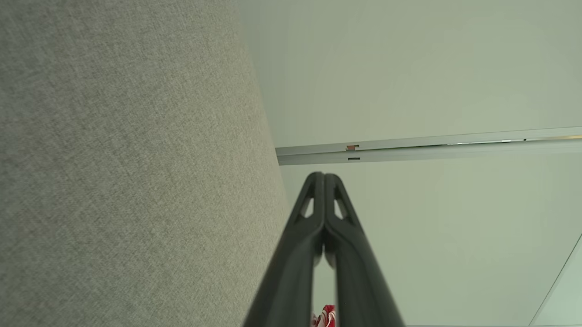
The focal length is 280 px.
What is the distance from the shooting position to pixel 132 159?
0.542 feet

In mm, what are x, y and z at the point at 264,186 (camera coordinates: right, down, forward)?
(-33, 30, 364)

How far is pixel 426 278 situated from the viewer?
100.6 cm

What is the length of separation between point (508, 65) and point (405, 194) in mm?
419

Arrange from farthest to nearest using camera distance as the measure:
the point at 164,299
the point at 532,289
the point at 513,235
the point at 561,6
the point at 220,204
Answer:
the point at 532,289
the point at 513,235
the point at 561,6
the point at 220,204
the point at 164,299

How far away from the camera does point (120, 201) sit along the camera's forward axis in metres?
0.156

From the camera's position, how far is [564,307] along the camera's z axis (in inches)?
38.47

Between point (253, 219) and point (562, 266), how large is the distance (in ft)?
3.765

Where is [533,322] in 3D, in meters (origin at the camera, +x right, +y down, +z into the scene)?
(1.016, 0.670, 1.068)

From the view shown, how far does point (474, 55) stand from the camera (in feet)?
1.784

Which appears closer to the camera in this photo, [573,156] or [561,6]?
[561,6]

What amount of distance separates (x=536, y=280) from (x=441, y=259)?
36.8 cm

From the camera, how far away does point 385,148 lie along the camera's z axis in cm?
75.2

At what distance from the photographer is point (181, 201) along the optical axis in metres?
0.203

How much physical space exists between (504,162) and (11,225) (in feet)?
2.901

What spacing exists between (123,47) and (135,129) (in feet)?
0.150

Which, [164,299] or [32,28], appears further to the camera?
[164,299]

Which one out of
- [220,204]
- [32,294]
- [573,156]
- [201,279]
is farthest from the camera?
[573,156]

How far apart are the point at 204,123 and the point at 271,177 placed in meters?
0.168

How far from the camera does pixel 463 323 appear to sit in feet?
3.757

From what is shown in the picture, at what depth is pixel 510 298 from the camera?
1.004 metres

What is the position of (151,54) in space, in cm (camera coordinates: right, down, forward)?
(-8.7, -6.9, 18.6)

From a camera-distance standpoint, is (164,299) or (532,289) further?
(532,289)
